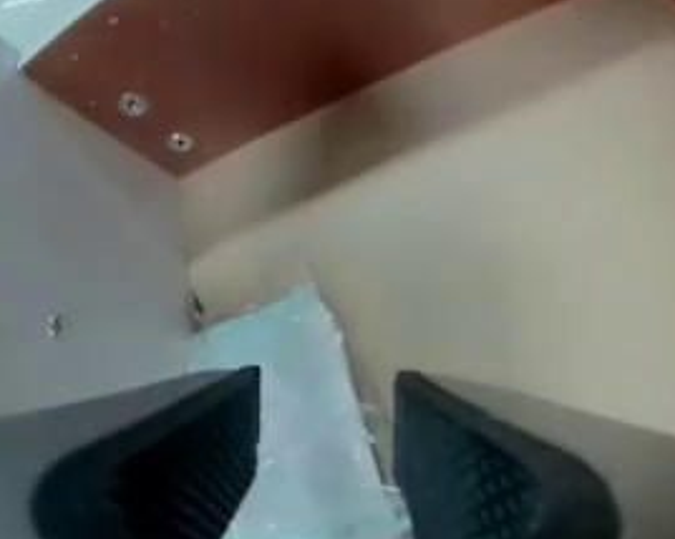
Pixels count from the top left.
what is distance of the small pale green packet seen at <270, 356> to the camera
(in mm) 152 mm
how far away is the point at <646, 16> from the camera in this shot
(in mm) 119 mm
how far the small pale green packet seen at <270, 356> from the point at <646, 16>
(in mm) 220 mm
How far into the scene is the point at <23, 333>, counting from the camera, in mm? 92 mm
